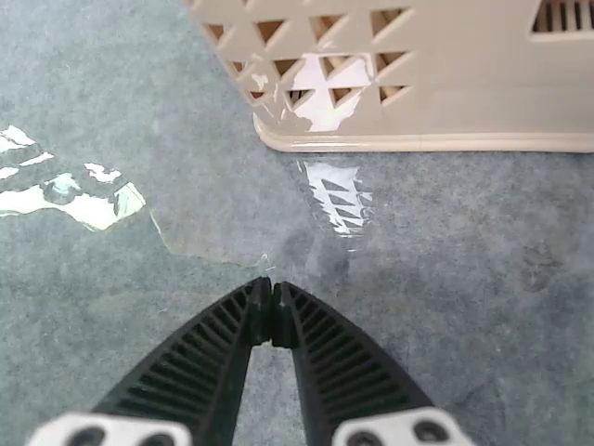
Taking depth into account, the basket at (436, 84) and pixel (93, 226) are 158 millimeters apart.
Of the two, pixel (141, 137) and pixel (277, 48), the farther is pixel (141, 137).
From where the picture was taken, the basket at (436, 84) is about 130 millimeters away.
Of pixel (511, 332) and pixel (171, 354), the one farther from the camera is pixel (511, 332).
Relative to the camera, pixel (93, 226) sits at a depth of 193 millimeters.
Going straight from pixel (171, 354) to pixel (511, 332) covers 109 millimeters.
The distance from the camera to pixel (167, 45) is 220 millimeters.
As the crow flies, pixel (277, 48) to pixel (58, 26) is 196 millimeters.
